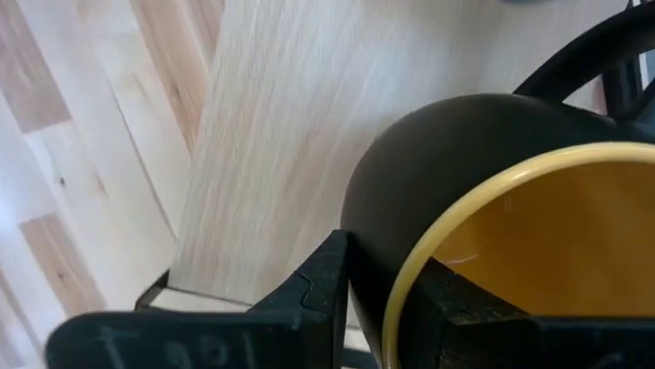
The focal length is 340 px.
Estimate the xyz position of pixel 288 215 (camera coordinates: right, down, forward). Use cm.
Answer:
(-1.8, 1.5, 16.1)

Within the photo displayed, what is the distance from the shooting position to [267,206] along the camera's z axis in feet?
0.527

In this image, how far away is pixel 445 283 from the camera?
0.222 ft

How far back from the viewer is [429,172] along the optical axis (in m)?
0.077

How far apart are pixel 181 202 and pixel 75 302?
13.5 cm

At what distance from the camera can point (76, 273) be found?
303mm

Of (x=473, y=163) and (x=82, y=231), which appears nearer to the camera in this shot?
(x=473, y=163)

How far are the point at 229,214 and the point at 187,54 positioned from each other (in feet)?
0.639

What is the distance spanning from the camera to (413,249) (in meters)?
0.069

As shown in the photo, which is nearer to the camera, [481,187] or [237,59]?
[481,187]

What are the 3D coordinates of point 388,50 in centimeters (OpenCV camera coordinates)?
(2.8, -6.2, 15.7)

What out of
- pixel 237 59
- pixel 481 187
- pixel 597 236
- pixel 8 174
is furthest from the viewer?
pixel 8 174

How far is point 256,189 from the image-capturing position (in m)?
0.160

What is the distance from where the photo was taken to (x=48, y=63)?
0.950ft

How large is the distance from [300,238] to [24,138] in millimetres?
292

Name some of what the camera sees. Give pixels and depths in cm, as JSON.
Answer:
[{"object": "dark mug", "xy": [444, 176], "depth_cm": 7.2}]

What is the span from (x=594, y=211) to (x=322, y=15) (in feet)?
0.434

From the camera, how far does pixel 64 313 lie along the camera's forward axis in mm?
305
